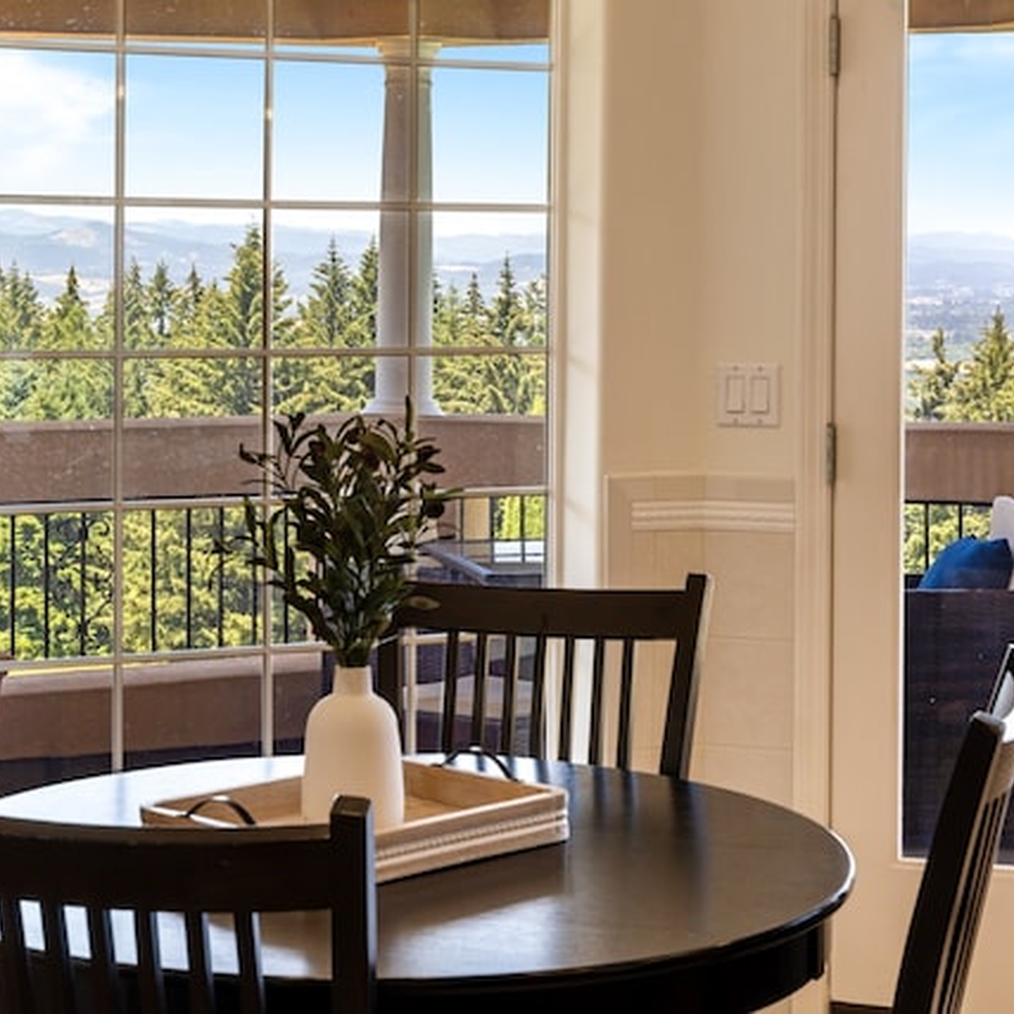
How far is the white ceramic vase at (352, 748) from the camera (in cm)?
190.3
